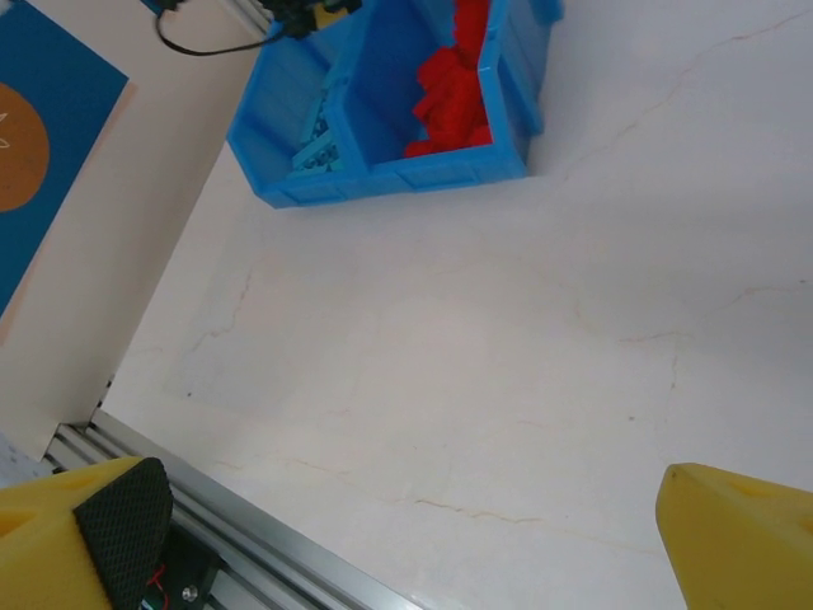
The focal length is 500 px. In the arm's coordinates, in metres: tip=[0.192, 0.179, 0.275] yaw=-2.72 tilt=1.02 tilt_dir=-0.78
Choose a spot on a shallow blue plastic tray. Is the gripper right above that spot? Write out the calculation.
Shallow blue plastic tray: pixel (360, 64)
Spot straight below the gripper: (635, 528)
Error right in the picture: about -0.146 m
Error up in the picture: about 0.382 m
Picture right, in the arm's axes = (cos(yaw), sin(yaw)) = (cos(-2.72), sin(-2.72)) = (-0.912, -0.409)
Picture up, in the arm's axes = (-sin(yaw), cos(yaw)) = (0.409, -0.912)
Move = error right * picture right + error up * picture up = -0.146 * (-0.912, -0.409) + 0.382 * (0.409, -0.912) = (0.289, -0.289) m
New position = tip + move = (0.192, 0.179) + (0.289, -0.289) = (0.481, -0.110) m
Distance to move = sqrt(0.289^2 + (-0.289)^2) = 0.409 m
Lined up (within 0.02 m)? 0.409 >= 0.02, so no
